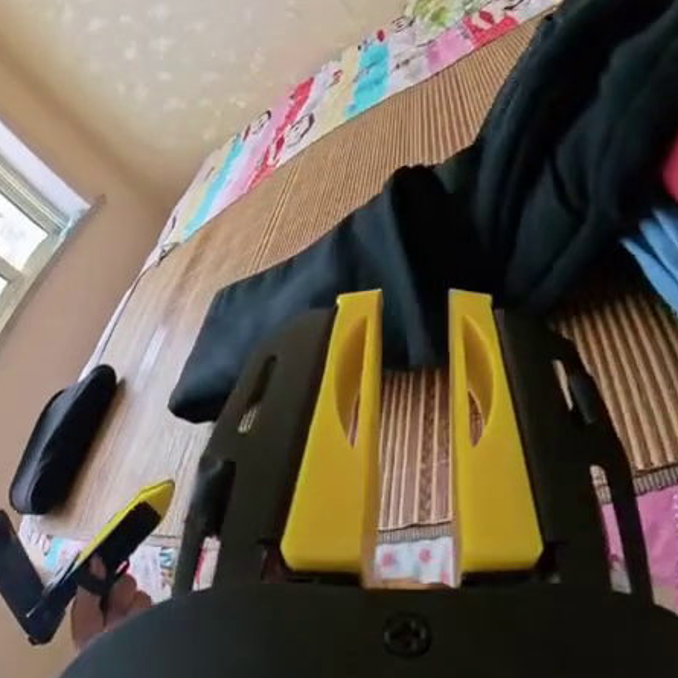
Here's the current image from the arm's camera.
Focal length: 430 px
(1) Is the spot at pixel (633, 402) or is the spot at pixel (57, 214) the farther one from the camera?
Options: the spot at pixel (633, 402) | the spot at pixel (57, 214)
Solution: the spot at pixel (57, 214)
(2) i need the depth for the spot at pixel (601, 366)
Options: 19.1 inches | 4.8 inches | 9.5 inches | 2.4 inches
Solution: 9.5 inches
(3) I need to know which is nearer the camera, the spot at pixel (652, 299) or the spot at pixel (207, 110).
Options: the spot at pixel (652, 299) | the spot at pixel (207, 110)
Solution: the spot at pixel (652, 299)
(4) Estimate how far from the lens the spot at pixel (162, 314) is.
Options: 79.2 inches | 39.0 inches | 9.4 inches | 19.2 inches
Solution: 39.0 inches
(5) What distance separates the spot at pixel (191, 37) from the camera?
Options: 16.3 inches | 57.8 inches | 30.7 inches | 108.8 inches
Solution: 57.8 inches
